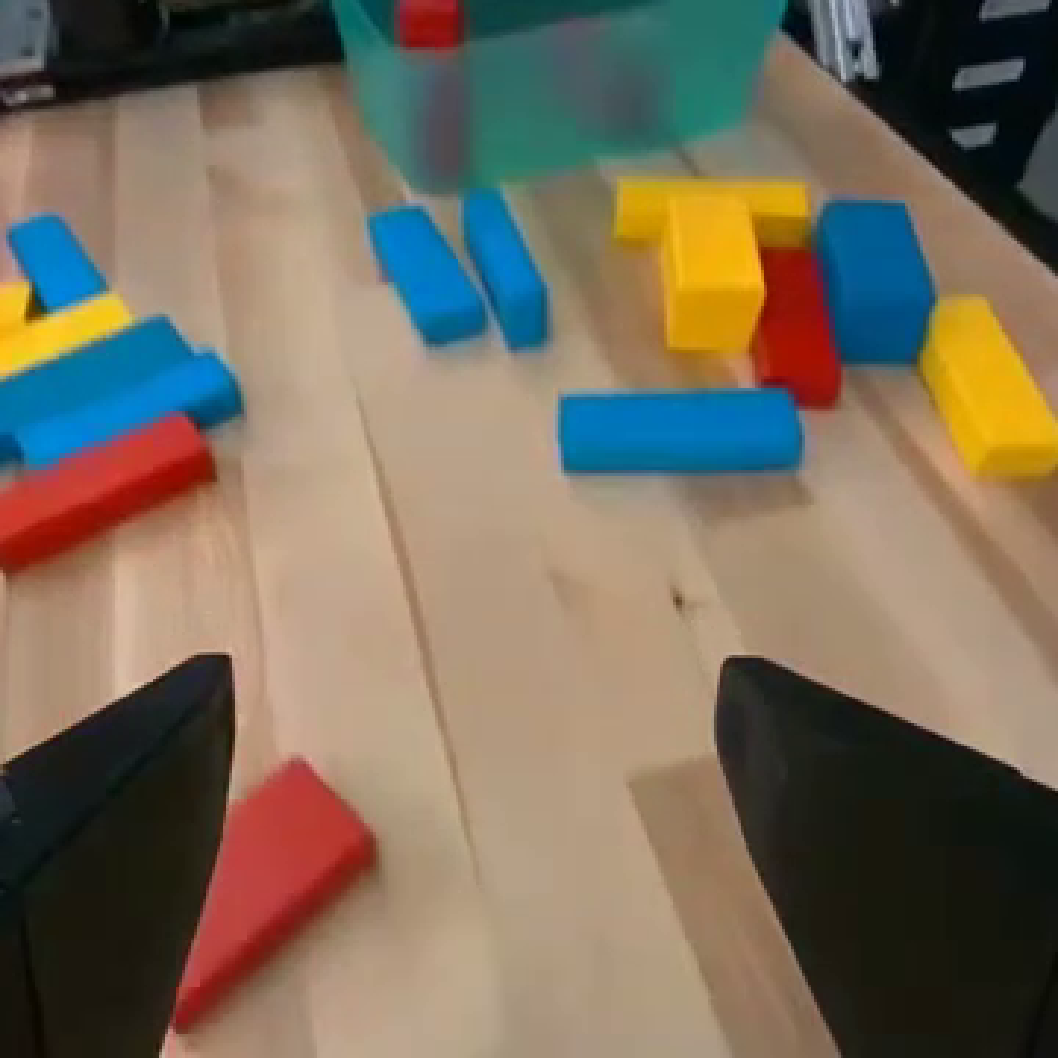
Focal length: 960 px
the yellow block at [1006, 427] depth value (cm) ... 29
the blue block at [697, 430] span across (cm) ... 3
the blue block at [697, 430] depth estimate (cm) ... 30
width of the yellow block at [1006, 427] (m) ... 0.03
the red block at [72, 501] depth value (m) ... 0.30
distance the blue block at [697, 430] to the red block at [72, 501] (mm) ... 200
